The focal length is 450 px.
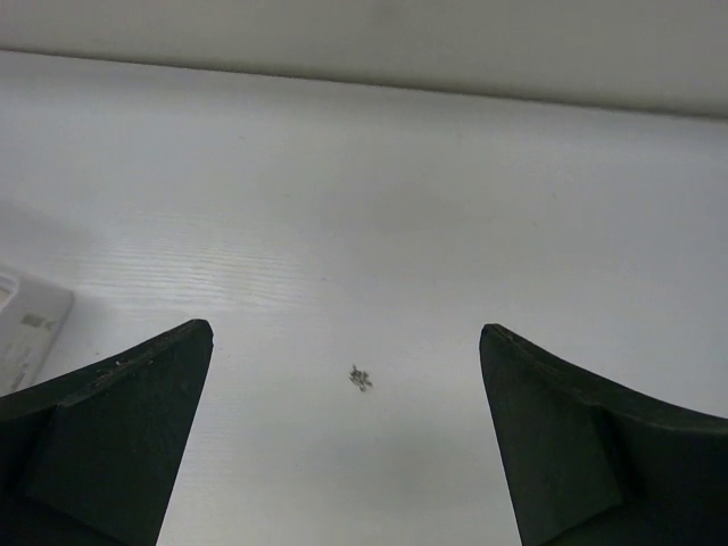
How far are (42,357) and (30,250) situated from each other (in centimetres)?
8.4

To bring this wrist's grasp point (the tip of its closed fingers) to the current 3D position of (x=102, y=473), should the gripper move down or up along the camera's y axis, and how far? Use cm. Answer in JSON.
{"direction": "down", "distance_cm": 2.2}

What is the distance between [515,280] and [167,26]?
1.141 feet

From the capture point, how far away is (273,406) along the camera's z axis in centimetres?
35.1

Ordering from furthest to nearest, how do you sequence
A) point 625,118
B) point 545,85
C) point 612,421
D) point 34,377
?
point 625,118, point 545,85, point 34,377, point 612,421

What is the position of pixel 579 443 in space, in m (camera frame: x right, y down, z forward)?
(0.041, 0.030, 0.081)

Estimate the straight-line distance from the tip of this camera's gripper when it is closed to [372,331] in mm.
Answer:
222

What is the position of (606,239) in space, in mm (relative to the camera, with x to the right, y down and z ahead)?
(230, -38, 410)

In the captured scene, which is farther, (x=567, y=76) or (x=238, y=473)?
(x=567, y=76)

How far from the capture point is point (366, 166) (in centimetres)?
38.9

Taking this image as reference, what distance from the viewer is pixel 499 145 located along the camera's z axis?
409mm

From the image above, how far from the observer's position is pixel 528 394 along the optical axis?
0.106 m

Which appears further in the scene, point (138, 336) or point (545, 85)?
point (545, 85)

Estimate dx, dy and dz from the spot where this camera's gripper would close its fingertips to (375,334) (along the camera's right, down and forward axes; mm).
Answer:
(19, 28, 221)

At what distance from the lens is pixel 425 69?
0.384 m

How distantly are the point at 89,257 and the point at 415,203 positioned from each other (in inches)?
10.67

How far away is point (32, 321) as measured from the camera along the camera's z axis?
0.302 m

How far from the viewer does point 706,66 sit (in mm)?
373

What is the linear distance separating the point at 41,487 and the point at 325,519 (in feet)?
1.027

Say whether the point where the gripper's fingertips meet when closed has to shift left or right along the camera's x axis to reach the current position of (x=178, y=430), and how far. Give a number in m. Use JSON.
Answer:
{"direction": "left", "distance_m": 0.045}

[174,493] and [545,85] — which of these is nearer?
[174,493]

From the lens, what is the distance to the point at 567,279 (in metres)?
0.400

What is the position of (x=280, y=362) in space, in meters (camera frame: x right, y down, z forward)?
(-0.064, 0.066, 0.357)

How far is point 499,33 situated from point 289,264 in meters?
0.243

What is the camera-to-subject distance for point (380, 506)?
13.82 inches

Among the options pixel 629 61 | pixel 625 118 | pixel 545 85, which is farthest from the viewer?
pixel 625 118

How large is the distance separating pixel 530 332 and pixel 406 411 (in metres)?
0.129
